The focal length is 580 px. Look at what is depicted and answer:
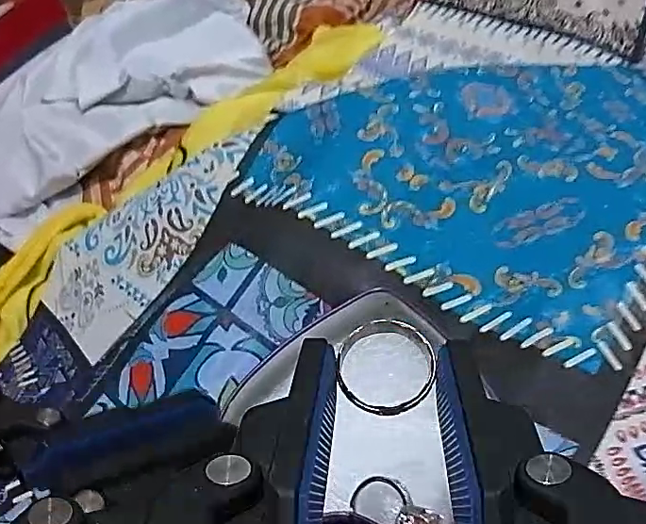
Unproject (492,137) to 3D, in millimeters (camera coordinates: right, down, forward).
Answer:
(91, -67, 299)

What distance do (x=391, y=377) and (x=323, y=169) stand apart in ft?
0.41

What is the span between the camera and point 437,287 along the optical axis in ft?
0.83

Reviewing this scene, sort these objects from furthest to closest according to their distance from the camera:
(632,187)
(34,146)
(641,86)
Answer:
1. (34,146)
2. (641,86)
3. (632,187)

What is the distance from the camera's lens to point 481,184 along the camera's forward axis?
11.15 inches

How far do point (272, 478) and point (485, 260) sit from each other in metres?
0.20

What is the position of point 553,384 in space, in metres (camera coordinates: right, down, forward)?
(0.089, 0.050, 0.213)

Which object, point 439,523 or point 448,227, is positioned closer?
point 439,523

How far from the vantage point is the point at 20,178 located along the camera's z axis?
25.17 inches

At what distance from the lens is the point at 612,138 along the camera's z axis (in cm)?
29.2

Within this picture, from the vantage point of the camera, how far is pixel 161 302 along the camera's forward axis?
0.28 metres

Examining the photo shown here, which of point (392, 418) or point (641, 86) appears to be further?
point (641, 86)

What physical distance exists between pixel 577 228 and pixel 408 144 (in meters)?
0.10

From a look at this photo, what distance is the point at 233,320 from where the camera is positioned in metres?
0.26

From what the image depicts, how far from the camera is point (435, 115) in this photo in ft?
1.01

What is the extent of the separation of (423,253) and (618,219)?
3.67 inches

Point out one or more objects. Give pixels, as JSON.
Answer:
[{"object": "large silver bangle", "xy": [389, 367]}]

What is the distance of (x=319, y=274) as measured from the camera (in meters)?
0.26
